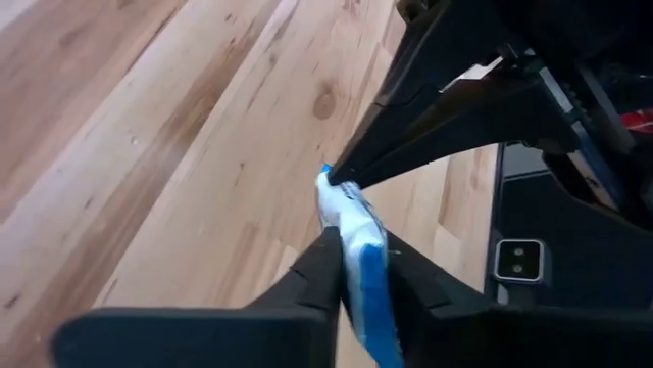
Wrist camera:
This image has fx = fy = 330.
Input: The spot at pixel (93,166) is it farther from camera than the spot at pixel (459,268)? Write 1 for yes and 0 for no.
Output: 0
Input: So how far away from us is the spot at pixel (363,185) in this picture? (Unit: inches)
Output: 5.1 inches.
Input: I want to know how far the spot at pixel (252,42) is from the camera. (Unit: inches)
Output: 8.6 inches.
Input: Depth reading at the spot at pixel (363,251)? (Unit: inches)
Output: 3.2 inches.
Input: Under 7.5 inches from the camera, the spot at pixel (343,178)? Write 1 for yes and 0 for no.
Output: 1
